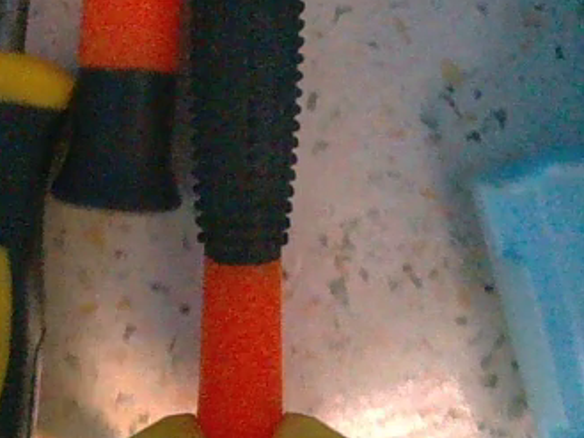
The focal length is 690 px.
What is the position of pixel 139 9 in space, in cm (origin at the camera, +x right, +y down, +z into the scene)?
(-1.8, -2.4, 7.7)

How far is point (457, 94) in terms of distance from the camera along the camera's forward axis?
98 mm

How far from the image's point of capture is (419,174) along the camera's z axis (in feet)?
0.326

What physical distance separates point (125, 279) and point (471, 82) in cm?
5.5

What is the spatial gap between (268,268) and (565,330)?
0.133 feet

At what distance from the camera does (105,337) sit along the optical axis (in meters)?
0.095

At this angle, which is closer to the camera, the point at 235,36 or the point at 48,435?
the point at 235,36

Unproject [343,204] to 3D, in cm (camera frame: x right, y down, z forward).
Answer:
(0.7, -0.2, 9.8)

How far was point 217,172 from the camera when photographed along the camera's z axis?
0.260 feet

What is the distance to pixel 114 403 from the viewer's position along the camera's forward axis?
3.84 inches

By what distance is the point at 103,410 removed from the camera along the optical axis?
0.319 ft

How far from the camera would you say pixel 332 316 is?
0.101m

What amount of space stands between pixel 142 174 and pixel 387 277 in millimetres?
41

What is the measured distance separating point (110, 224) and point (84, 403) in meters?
0.026

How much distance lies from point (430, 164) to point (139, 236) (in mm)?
42

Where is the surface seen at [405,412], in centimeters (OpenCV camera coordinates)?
(1.7, 2.9, 10.7)

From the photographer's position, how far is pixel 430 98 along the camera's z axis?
9.7 cm

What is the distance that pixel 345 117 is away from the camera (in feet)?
0.313
